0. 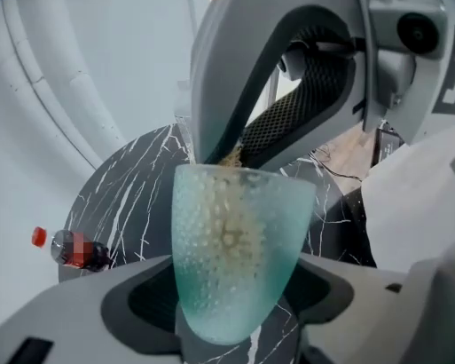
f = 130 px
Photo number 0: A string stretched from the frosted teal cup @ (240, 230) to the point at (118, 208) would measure 356 mm.
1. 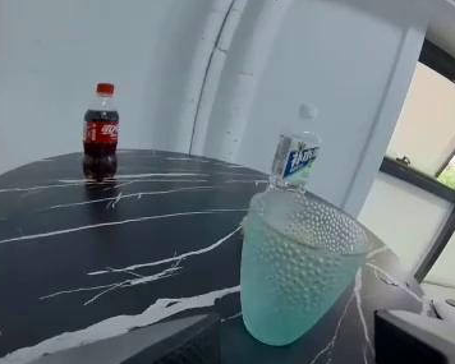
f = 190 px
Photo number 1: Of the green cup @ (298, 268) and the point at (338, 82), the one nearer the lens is the green cup @ (298, 268).
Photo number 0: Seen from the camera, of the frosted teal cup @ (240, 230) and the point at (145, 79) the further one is the point at (145, 79).
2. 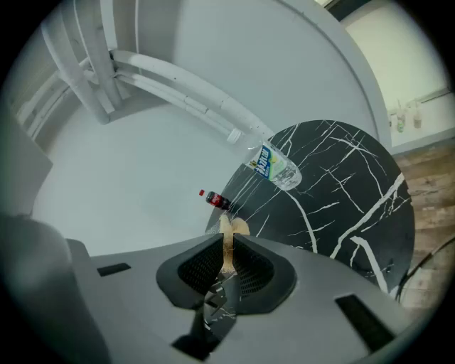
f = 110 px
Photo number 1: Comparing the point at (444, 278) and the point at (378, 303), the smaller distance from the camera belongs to the point at (378, 303).
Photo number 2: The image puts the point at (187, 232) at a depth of 771 mm.
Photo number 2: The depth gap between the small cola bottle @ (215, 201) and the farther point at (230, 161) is 522 mm.
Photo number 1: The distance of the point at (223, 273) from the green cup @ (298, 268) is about 117 mm.
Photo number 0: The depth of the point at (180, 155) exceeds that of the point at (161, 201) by 85 mm.
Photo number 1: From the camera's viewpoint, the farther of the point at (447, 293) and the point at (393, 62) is the point at (447, 293).
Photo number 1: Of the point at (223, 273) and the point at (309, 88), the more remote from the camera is the point at (309, 88).
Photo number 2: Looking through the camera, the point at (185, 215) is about 785 mm away.
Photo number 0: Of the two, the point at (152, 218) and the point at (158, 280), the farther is the point at (152, 218).
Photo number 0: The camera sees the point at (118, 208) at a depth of 277 mm.
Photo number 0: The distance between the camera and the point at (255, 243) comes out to 62 mm.
